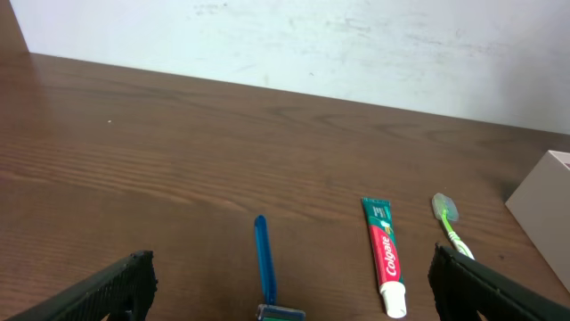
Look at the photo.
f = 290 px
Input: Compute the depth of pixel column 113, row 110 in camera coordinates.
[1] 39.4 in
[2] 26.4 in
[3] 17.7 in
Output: 3
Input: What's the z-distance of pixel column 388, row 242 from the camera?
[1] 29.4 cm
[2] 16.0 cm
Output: 1
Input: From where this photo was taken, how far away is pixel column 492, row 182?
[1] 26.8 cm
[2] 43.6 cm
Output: 2
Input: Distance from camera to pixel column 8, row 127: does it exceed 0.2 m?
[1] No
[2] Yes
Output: 2
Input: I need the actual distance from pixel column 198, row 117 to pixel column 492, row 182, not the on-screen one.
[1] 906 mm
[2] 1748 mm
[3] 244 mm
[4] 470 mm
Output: 4
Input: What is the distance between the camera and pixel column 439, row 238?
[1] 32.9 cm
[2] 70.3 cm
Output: 1
